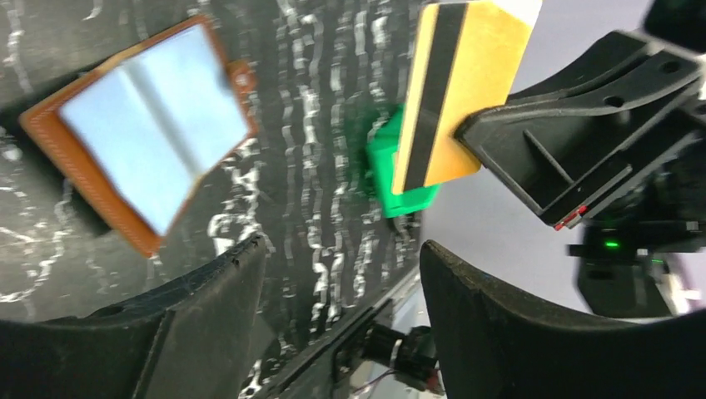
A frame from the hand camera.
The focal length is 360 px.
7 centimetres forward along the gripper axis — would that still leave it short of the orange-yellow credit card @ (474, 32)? No.
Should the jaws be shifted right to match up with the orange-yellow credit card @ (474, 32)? Yes.
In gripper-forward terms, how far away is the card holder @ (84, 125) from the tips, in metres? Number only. 0.070
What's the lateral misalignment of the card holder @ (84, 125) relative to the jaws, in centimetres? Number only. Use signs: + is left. 13.7
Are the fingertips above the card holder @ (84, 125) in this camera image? No.
